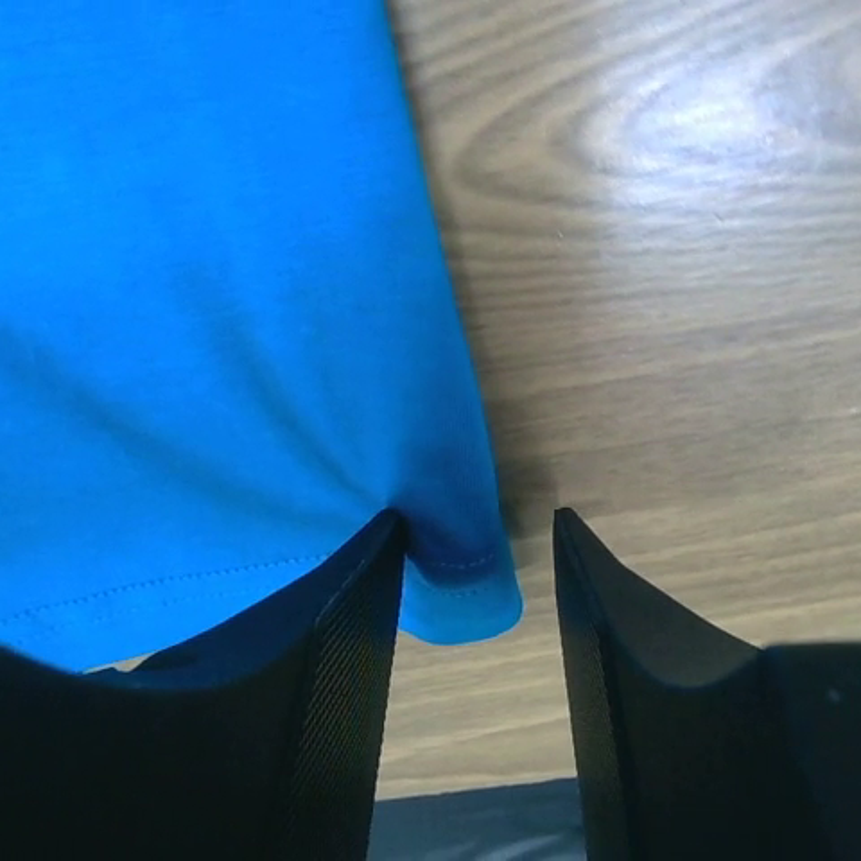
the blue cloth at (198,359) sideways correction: 2.0 in left
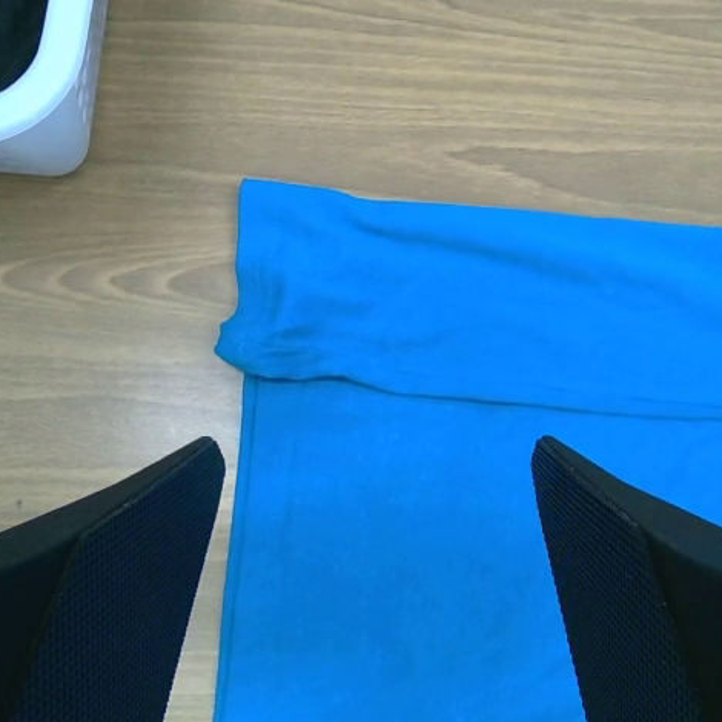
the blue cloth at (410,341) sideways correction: 0.5 in right
